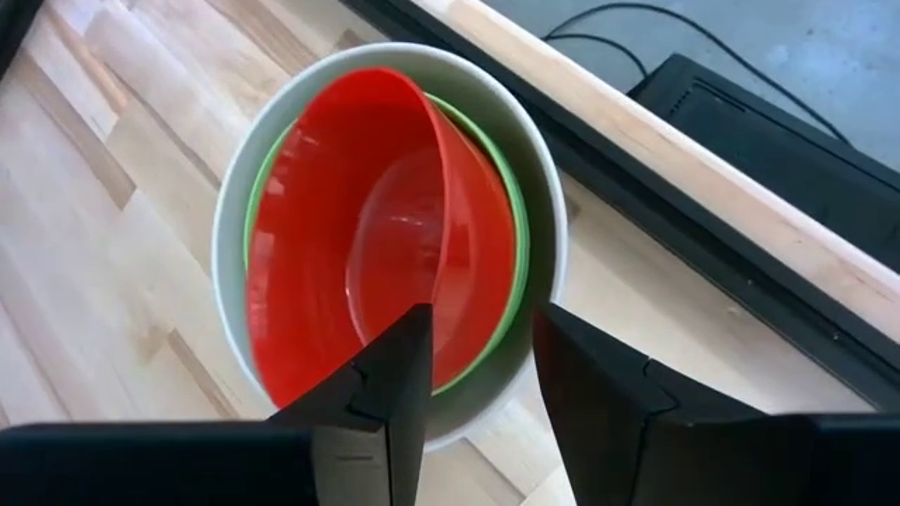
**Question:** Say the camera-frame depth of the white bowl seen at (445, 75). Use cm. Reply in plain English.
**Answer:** The range from the camera to the white bowl seen at (445, 75) is 16.2 centimetres.

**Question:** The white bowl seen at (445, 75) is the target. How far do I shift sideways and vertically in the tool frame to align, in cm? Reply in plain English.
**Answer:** In the tool frame, pointing the fingers straight at the white bowl seen at (445, 75) calls for a shift of 1.2 centimetres to the left and 5.8 centimetres up.

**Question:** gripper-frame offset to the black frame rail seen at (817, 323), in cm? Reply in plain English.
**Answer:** The TCP reaches the black frame rail seen at (817, 323) after a tool-frame translation of 12.3 centimetres to the right, 2.6 centimetres down and 4.9 centimetres forward.

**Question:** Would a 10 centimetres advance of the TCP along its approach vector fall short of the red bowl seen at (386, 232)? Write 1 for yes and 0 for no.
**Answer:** 0

